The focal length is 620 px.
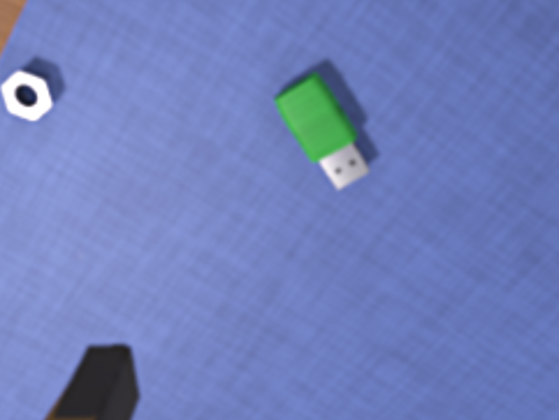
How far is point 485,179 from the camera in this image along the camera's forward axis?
20.0 cm

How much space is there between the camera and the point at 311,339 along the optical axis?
23.3cm

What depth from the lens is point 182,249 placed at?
0.725 feet

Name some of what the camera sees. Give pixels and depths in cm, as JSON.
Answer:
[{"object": "nut", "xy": [19, 98], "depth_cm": 19.8}, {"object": "USB stick", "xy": [323, 128], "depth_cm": 18.8}]

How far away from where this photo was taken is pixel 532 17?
0.579 ft

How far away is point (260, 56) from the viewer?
18.9 cm
